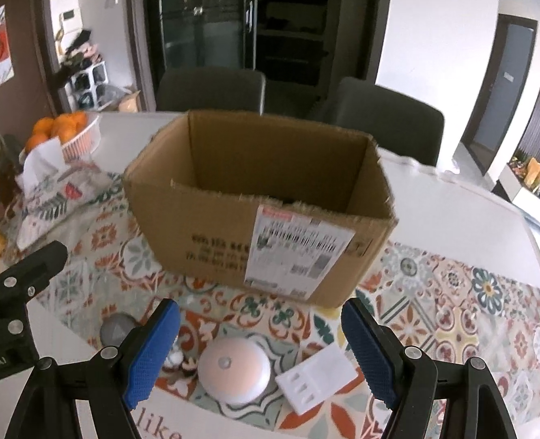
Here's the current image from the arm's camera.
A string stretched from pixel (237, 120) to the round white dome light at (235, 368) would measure 273 mm.
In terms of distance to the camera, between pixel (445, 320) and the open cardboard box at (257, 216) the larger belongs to pixel (445, 320).
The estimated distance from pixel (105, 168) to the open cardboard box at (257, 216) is 462 mm.
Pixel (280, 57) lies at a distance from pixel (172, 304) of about 3355 mm.
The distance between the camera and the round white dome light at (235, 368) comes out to 201 mm.
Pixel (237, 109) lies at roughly 647 mm from the camera.
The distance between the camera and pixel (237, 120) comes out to 288 mm.
